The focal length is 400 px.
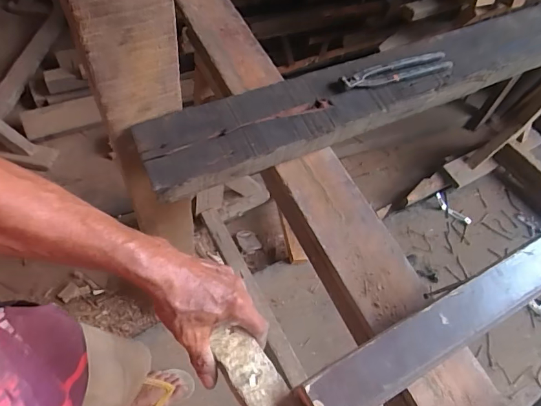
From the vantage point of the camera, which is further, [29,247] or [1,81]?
[1,81]

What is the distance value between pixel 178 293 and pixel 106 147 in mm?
1308

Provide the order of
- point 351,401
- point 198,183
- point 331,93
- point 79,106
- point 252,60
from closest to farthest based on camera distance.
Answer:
point 351,401
point 198,183
point 331,93
point 252,60
point 79,106

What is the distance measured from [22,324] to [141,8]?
38.3 centimetres

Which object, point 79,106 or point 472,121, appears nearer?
point 79,106

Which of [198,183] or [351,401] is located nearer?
[351,401]

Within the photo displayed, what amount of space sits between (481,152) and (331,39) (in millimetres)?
750

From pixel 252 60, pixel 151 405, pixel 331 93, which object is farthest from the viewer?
pixel 151 405

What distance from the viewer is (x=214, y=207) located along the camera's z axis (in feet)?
4.491

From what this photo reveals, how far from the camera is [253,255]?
1399mm

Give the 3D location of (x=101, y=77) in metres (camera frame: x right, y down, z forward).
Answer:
(-0.218, -0.161, 0.522)

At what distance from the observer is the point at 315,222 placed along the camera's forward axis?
61.7 centimetres

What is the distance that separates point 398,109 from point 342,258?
274 mm

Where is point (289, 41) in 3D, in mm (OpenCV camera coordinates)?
(79, -656, 1648)

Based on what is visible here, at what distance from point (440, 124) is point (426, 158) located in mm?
178

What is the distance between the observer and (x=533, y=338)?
1.276 metres

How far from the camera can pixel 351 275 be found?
58.4 centimetres

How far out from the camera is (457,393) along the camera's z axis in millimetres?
519

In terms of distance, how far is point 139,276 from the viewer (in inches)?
14.81

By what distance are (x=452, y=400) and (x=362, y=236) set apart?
0.243 m

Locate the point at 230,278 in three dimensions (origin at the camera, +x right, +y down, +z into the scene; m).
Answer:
(-0.043, 0.080, 0.430)

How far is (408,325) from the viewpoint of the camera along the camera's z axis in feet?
1.389

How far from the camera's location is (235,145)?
61.5 centimetres
